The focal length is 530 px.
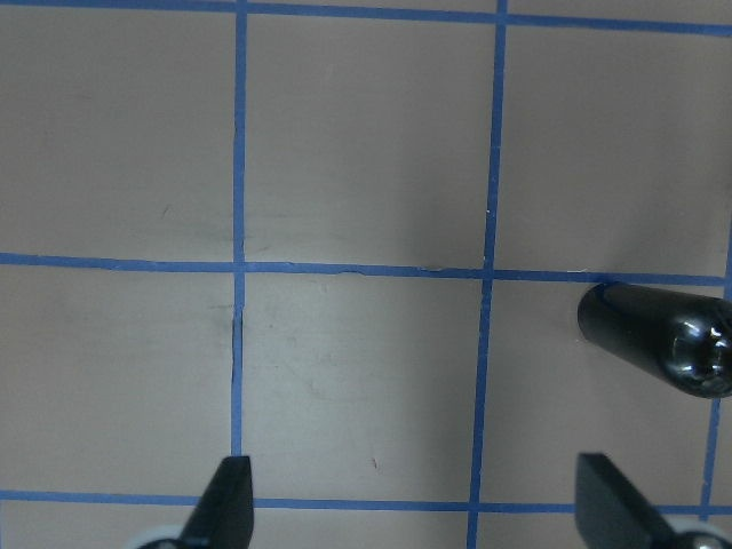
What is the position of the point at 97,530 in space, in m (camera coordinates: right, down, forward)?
(-0.276, 0.260, 0.533)

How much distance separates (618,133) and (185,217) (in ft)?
1.378

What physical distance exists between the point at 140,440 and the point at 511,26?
1.760ft

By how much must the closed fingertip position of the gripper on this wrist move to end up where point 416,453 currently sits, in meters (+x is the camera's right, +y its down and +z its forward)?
(0.034, 0.123, 0.372)

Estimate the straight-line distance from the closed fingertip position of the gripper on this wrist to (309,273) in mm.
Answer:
363

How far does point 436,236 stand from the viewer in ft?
1.676

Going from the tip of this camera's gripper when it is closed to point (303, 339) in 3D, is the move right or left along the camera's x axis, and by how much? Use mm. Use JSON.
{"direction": "left", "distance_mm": 78}

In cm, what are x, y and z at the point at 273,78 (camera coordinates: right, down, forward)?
(-9.0, -18.2, 49.2)

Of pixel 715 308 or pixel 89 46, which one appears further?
pixel 89 46

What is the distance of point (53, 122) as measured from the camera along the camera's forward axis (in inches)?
19.35

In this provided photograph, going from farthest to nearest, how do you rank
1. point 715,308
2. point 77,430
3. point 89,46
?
point 77,430, point 89,46, point 715,308

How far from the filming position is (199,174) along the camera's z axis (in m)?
0.499

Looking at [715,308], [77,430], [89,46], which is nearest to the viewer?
[715,308]

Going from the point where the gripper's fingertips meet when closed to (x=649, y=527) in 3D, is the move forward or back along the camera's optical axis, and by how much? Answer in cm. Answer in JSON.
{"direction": "back", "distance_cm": 5.0}

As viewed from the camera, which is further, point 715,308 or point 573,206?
point 573,206

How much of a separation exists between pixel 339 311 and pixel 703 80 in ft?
1.354

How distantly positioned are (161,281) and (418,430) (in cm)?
29.0

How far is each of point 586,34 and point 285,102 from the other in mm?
289

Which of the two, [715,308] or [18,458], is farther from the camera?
[18,458]

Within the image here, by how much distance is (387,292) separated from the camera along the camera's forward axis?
0.515m

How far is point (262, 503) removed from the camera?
1.751 ft

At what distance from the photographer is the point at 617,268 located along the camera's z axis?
51.9 centimetres

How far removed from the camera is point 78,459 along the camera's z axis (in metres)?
0.525

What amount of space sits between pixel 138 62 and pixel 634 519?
0.525 metres

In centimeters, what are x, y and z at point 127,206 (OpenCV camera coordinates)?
(-23.1, -6.3, 50.1)

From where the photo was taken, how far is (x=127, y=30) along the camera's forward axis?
1.590ft

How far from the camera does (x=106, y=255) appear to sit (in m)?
0.505
